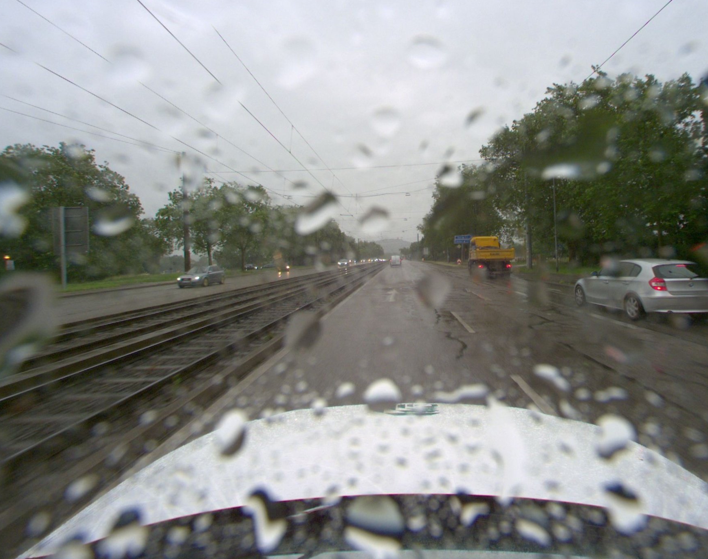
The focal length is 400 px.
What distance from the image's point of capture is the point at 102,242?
49.4m

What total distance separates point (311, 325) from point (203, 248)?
154 ft

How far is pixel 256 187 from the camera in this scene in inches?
2287

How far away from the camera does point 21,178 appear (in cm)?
4430

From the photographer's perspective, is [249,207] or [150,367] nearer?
[150,367]

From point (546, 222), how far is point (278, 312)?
89.5ft

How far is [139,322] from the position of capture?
40.7ft

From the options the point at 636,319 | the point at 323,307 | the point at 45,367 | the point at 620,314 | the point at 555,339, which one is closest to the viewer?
the point at 555,339

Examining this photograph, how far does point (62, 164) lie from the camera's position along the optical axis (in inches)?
2000

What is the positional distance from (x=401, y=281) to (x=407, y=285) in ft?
13.5

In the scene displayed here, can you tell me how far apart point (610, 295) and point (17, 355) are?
1309 cm

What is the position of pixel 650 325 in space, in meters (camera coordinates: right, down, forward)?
(6.31, 0.97, 7.77)

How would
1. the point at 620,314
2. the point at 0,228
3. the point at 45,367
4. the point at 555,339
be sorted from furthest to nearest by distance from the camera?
the point at 0,228
the point at 620,314
the point at 45,367
the point at 555,339

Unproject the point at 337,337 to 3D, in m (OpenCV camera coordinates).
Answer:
(-0.26, 1.08, 7.74)

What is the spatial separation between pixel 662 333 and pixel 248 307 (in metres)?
11.9

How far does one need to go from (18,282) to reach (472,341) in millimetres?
48861

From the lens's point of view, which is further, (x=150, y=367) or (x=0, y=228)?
(x=0, y=228)

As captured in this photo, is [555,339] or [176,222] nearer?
[555,339]

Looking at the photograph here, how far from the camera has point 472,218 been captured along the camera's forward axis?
59.4 meters

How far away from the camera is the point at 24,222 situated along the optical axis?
42856mm

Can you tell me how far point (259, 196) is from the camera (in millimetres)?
59968

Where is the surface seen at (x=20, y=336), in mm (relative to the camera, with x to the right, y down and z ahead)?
(-7407, 1217, 10005)

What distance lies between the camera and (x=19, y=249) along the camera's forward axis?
43.7 meters
